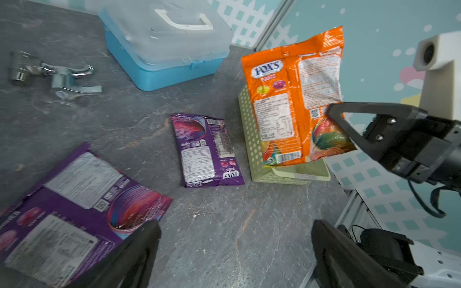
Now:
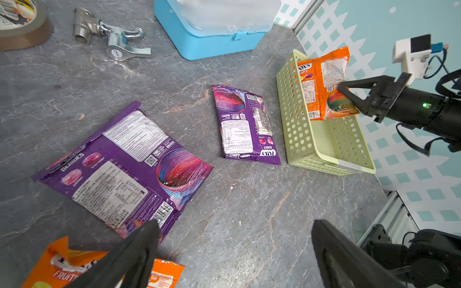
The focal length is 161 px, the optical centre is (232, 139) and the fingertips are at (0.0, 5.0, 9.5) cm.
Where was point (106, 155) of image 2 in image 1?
[47, 208]
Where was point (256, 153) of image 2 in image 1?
[219, 176]
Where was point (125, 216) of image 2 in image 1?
[71, 272]
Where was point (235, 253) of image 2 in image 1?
[200, 284]
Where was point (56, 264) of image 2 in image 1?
out of view
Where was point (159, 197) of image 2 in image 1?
[111, 243]
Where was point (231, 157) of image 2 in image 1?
[192, 185]
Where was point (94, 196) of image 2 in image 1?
[32, 257]
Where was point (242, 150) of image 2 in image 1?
[204, 177]
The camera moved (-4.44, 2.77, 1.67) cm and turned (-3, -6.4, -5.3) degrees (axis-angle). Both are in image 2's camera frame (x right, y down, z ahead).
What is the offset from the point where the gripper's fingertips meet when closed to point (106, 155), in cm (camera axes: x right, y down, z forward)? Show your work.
In image 1: (47, 208)
Lens distortion: small
With the camera's turn undone = (47, 208) rotated by (3, 6.4, 5.3) degrees = (82, 177)
Disparity in x = 82 - 106 = -24 px
Pixels from centre = 82 - 232 = -150 px
Depth = (focal length * move right - pixels from centre * move ahead) / disparity = (161 * (-4.44) - (-150) * 1.67) / (-24) = (-714.84 - (-250.5)) / (-24) = -464.34 / (-24) = 19.3 cm
Right of the camera = (x - centre x) * depth / focal length = (106 - 232) * 19.3 / 161 = -15.1 cm
Down from the camera = (y - centre y) * depth / focal length = (155 - 139) * 19.3 / 161 = 1.9 cm
From the fingertips = (right, down, depth) - fingertips = (-15.1, 1.9, 19.3) - (0.0, 5.0, 9.5) = (-15.1, -3.1, 9.8) cm
Between the fingers? no
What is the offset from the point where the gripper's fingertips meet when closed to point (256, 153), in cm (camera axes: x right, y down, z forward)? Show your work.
In image 1: (219, 176)
Lens distortion: small
With the camera's turn undone = (219, 176) rotated by (3, 6.4, 5.3) degrees = (234, 167)
Disparity in x = 234 - 256 = -22 px
Pixels from centre = 234 - 232 = 2 px
Depth = (focal length * move right - pixels from centre * move ahead) / disparity = (161 * (-4.44) - 2 * 1.67) / (-22) = (-714.84 - 3.34) / (-22) = -718.18 / (-22) = 32.6 cm
Right of the camera ≈ 4.9 cm
Down from the camera ≈ 2.5 cm
From the fingertips = (right, down, depth) - fingertips = (4.9, 2.5, 32.6) - (0.0, 5.0, 9.5) = (4.9, -2.5, 23.1) cm
Between the fingers? no
